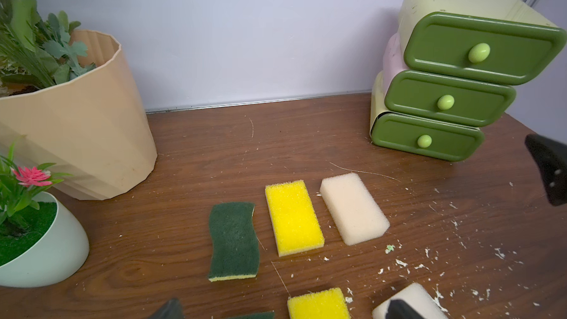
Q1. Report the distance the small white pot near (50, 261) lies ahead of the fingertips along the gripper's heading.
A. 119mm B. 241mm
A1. A. 119mm

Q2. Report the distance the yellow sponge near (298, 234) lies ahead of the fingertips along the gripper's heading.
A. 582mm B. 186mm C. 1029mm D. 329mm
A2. B. 186mm

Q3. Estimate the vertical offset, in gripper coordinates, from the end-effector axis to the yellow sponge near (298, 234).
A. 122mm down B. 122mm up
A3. A. 122mm down

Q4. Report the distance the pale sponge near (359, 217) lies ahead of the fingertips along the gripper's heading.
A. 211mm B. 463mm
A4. A. 211mm

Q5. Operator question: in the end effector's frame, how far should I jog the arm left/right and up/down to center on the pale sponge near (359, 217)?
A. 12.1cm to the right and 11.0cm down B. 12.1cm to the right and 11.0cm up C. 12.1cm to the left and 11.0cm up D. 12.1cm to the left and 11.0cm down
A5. A. 12.1cm to the right and 11.0cm down

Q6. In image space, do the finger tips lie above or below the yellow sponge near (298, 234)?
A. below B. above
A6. A. below

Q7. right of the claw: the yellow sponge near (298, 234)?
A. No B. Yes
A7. B. Yes

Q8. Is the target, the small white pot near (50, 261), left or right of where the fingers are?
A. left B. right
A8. A. left

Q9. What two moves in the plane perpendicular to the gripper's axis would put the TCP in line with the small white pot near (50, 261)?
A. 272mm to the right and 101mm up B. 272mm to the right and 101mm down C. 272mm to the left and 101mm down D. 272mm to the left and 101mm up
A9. C. 272mm to the left and 101mm down

